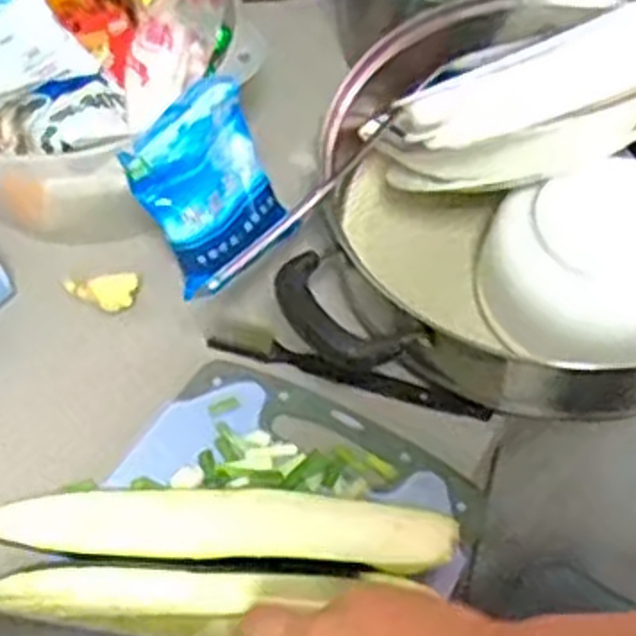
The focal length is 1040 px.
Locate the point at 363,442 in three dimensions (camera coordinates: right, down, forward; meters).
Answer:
(0.028, 0.077, 0.643)

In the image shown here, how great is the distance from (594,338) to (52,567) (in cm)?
34.5

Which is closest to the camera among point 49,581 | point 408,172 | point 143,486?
point 49,581

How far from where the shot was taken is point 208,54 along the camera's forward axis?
69.5cm

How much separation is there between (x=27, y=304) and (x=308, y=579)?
0.974ft

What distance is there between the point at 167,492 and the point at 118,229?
223 millimetres

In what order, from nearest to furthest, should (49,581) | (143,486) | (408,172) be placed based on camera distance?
(49,581)
(143,486)
(408,172)

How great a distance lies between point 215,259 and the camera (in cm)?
69.2

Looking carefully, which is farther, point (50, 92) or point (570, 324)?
point (50, 92)

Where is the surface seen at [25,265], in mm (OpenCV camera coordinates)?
(-211, -38, 743)

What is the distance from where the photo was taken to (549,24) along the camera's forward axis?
758 millimetres

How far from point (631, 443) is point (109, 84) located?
49.4 centimetres

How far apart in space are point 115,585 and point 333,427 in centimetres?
16.9

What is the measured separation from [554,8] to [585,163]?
0.472ft

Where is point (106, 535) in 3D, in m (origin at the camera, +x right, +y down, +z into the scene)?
(-0.122, 0.125, 0.589)

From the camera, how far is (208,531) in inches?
22.98

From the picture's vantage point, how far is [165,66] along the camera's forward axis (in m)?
0.673

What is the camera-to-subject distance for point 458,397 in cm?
65.1

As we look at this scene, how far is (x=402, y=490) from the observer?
2.026 ft

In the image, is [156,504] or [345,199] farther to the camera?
[345,199]

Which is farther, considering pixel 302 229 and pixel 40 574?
pixel 302 229

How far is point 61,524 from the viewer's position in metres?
0.601

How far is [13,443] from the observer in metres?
0.666
